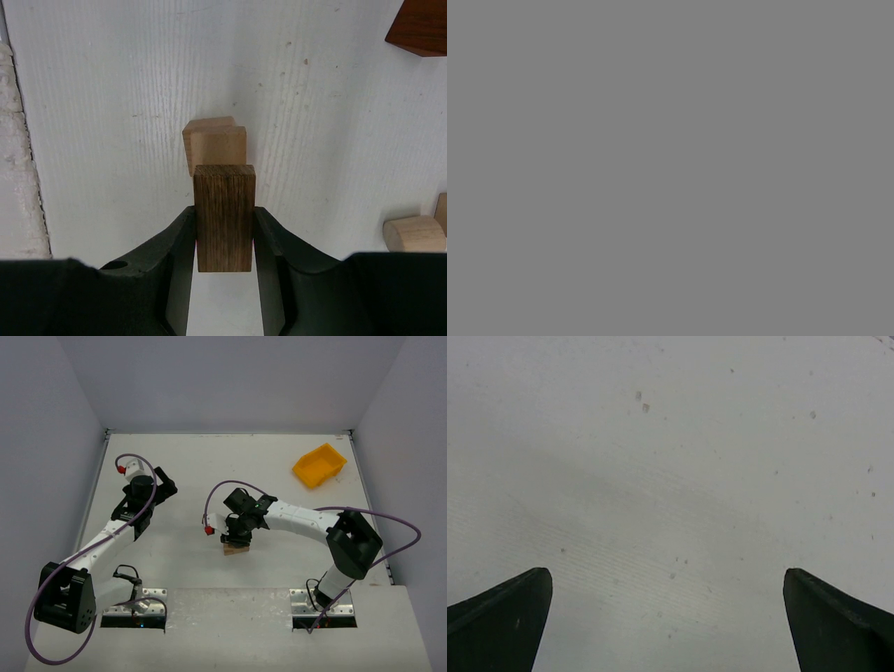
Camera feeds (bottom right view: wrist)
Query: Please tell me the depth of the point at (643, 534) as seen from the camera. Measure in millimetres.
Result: 301 mm.
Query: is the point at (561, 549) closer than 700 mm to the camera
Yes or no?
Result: Yes.
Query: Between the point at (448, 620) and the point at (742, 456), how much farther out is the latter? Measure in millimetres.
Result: 259 mm.
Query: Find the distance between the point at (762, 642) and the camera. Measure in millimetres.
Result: 323 mm.
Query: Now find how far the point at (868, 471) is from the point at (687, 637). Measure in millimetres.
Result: 271 mm.
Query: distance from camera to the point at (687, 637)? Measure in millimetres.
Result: 297 mm.
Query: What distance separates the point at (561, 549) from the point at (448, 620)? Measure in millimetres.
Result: 183 mm.
